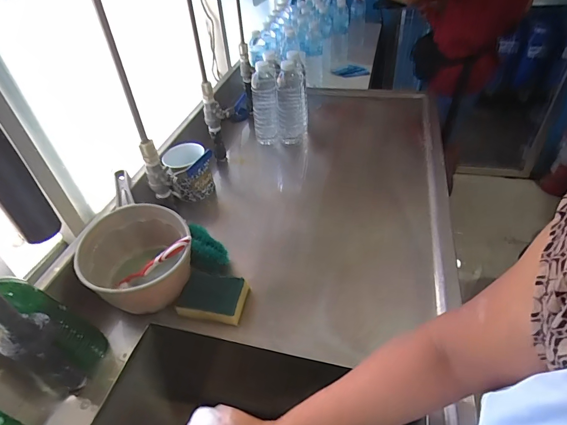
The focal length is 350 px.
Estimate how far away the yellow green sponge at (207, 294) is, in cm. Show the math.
Edge pixels: (180, 293), (245, 304)
Physical size ~ 10.6 cm
Apparent size = sqrt((245 - 180)**2 + (304 - 293)**2) = 66 px
Depth = focal length * physical size / apparent size = 350 * 10.6 / 66 = 56.2 cm
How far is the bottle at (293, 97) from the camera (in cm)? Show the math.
Edge pixels: (289, 51), (294, 144)
Physical size ~ 23.4 cm
Apparent size = sqrt((294 - 289)**2 + (144 - 51)**2) = 93 px
Depth = focal length * physical size / apparent size = 350 * 23.4 / 93 = 88.1 cm
